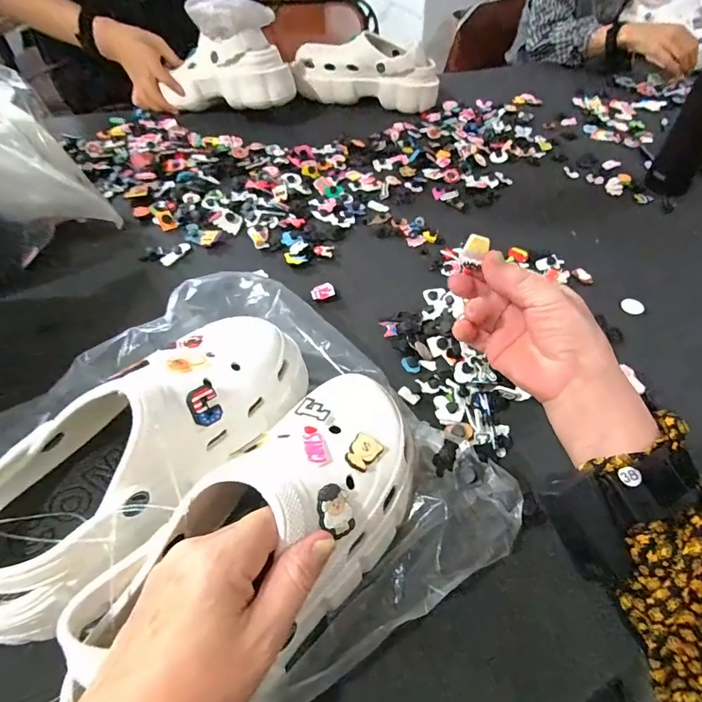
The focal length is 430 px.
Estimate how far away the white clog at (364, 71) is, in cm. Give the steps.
Edge pixels: (290, 63), (439, 80)
Real size ≈ 26.9 cm
Size in pixels = √((439 - 290)² + (80 - 63)²) = 150 px
Distance from the camera = focal length · real size / size in pixels = 430 · 26.9 / 150 = 77.1 cm
